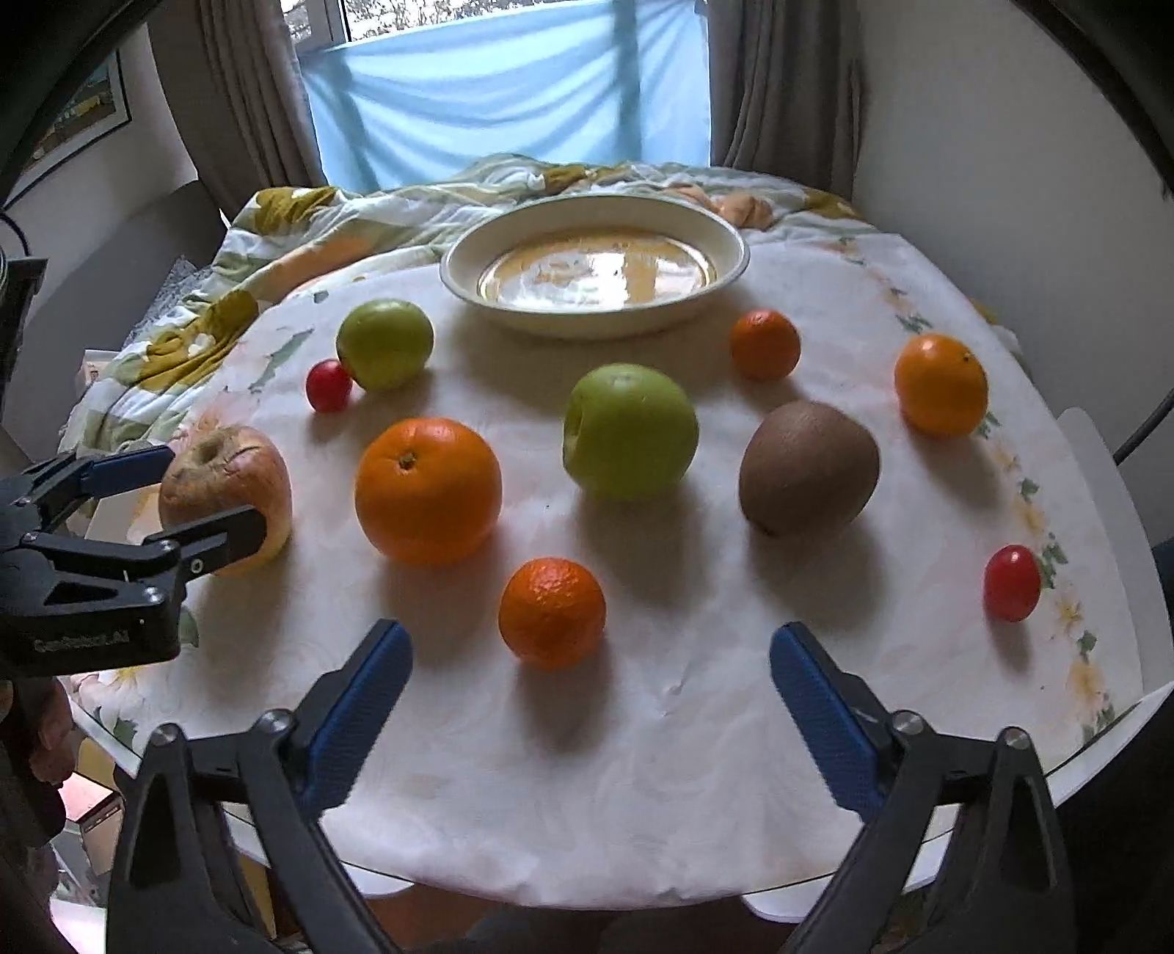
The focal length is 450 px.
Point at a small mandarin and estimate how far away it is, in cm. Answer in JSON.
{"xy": [552, 613], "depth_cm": 12.9}
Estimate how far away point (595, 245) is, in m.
0.306
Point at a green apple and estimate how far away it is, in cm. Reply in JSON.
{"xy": [629, 431], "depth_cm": 15.1}
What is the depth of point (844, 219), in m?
0.751
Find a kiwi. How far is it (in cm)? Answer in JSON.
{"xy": [809, 467], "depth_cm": 14.3}
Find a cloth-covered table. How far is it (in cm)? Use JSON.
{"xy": [661, 771], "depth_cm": 12.4}
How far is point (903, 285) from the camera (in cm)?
28.3
